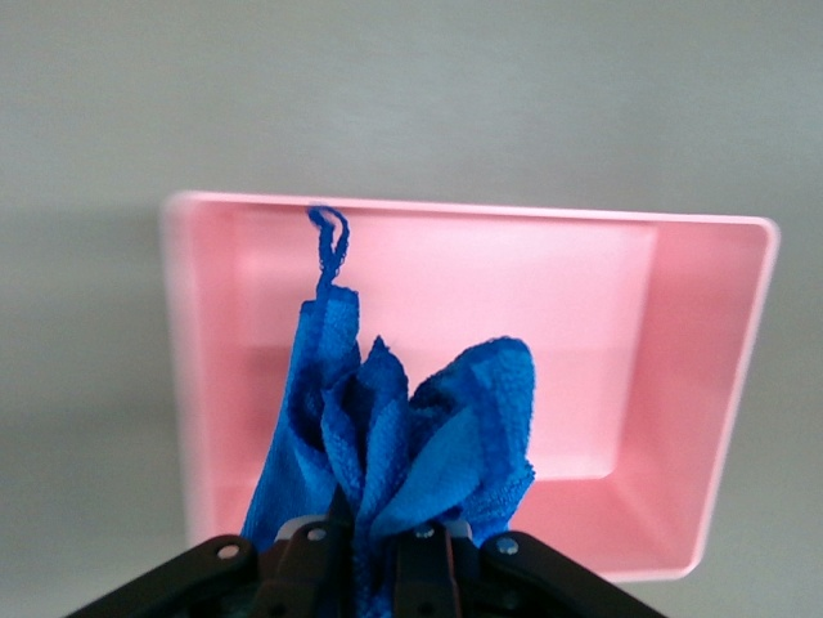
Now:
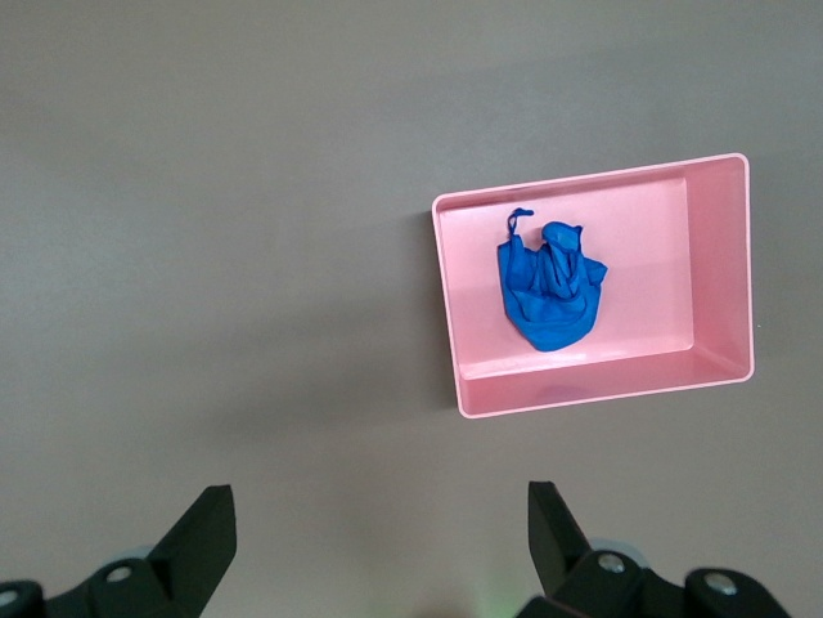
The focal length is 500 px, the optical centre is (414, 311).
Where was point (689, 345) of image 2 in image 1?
[606, 473]
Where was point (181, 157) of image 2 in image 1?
out of view
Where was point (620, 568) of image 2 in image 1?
on the gripper
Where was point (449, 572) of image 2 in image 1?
out of view
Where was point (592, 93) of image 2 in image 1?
[536, 47]
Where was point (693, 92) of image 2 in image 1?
[698, 85]
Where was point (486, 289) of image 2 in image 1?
hidden
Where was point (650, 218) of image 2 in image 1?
[589, 279]
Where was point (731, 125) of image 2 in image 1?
[739, 154]
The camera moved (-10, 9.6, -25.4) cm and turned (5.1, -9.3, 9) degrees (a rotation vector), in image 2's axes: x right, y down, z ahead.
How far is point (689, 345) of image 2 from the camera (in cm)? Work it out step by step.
Same point in image 1: (606, 473)
Lens distortion: small
With the camera's turn undone = (606, 473) rotated by (-5.1, 9.3, -9) degrees = (745, 497)
Parallax in y = 497 - 345 = 152 px
Pixels from centre = 497 - 311 = 186 px
Depth = (focal length · move down - pixels from centre · move ahead) / parallax = (500 · 9.6 - 186 · (-25.4)) / 152 = (4800 - (-4724.4)) / 152 = 9524.4 / 152 = 62.7 cm
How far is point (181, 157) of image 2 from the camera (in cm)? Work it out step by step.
Same point in image 1: out of view, so can't triangulate
Depth ≈ 59.2 cm
